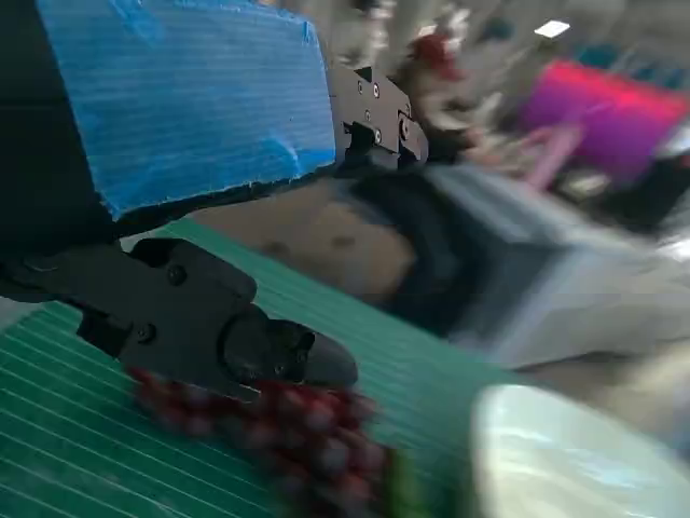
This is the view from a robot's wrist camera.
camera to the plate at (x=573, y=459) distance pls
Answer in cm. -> 33.6cm
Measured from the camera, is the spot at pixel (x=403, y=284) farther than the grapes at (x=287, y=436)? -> yes
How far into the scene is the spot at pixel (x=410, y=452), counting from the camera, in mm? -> 305mm
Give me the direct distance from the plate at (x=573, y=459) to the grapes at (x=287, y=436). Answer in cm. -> 24.9cm
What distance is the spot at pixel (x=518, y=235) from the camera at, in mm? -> 1533mm
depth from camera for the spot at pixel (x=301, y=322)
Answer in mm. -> 375mm
